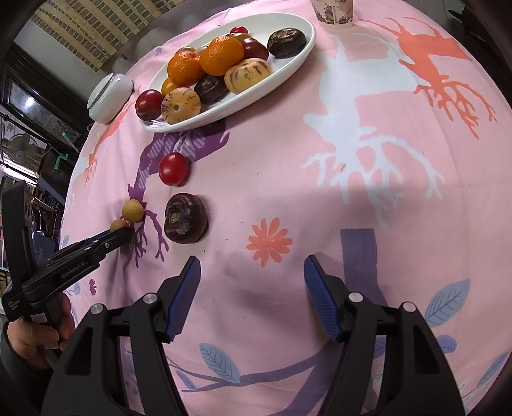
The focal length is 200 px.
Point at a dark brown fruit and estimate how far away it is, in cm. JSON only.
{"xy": [186, 218], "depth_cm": 14.7}
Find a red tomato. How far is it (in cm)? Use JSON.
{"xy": [173, 169], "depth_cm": 16.8}
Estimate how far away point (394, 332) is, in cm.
5.6
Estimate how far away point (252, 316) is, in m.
0.126
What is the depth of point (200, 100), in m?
0.184
